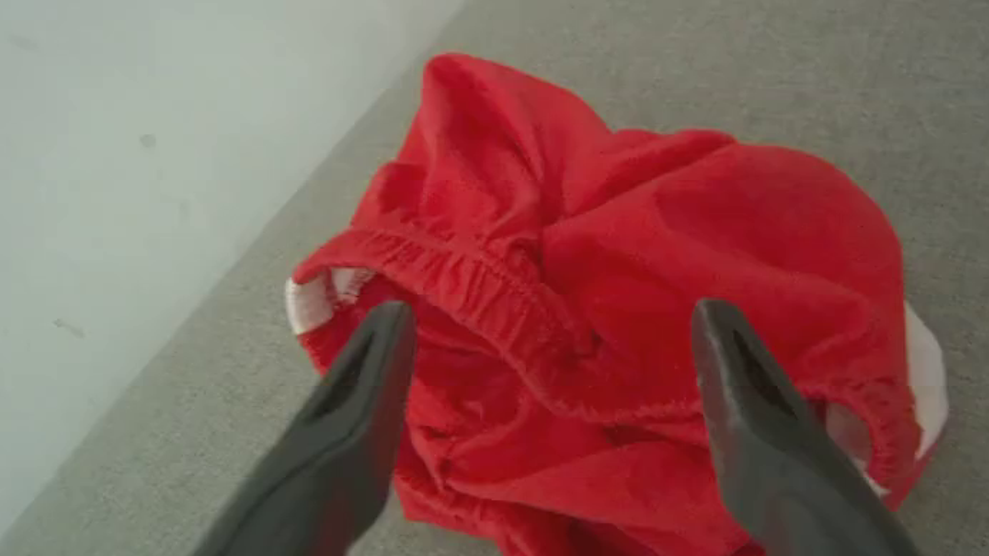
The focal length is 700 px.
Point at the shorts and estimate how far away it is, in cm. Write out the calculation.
Location: (610, 338)
Endpoints: (496, 545), (753, 145)
Size in the image = √((753 − 496)² + (545 − 145)²) = 475 px
Real size ≈ 12.0 cm
Distance from the camera = focal length × real size / size in the image = 700 × 12.0 / 475 = 17.7 cm
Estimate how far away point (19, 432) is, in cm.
44.6
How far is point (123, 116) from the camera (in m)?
0.452
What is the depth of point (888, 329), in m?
0.164
